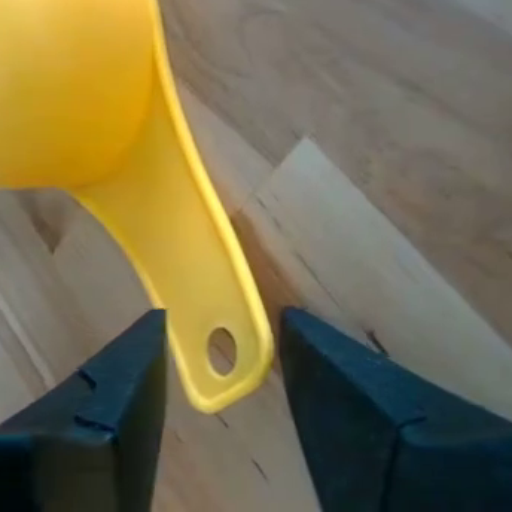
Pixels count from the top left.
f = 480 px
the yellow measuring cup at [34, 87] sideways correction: 4 centimetres left
